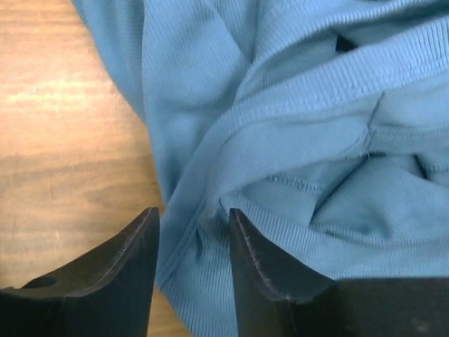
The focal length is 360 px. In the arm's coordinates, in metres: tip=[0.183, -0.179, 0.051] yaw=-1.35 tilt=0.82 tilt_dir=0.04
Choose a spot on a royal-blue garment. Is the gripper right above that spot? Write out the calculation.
Royal-blue garment: pixel (354, 151)
Going straight down, the gripper lands at: (192, 217)
Gap right in the image ≈ 0.072 m
Gap up in the image ≈ 0.027 m
Image right, in the arm's axes = (cos(yaw), sin(yaw)) = (cos(-1.35), sin(-1.35)) = (0.219, -0.976)
Image up, in the arm's axes = (-sin(yaw), cos(yaw)) = (0.976, 0.219)
Move = gap right × image right + gap up × image up = 0.072 × (0.219, -0.976) + 0.027 × (0.976, 0.219) = (0.042, -0.064) m
New position = tip + move = (0.183, -0.179) + (0.042, -0.064) = (0.225, -0.243) m
Length of the move = √(0.042² + (-0.064)²) = 0.077 m
Lined up (within 0.02 m)? 0.077 ≥ 0.02, so no
